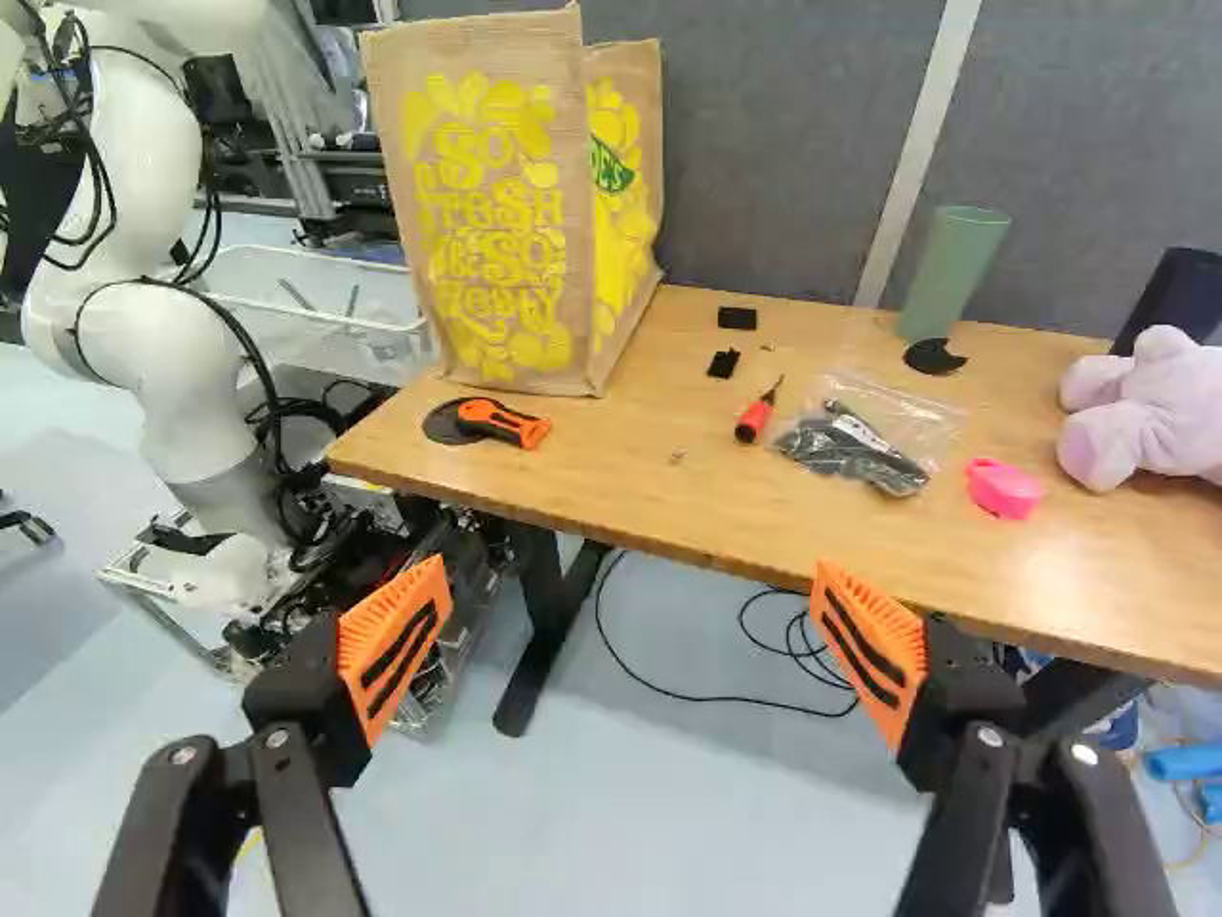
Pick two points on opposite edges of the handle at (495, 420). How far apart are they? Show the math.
Real size ≈ 9.9 cm
Edge pixels: (458, 409), (544, 435)
Size in pixels = √((544 - 458)² + (435 - 409)²) = 90 px
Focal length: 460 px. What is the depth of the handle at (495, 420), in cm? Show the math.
Depth = focal length × real size / size in pixels = 460 × 9.9 / 90 = 50.6 cm
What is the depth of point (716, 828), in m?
0.776
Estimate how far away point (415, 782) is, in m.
0.805
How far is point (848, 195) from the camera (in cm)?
71.3
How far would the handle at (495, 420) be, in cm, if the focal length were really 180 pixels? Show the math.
Depth = focal length × real size / size in pixels = 180 × 9.9 / 90 = 19.8 cm
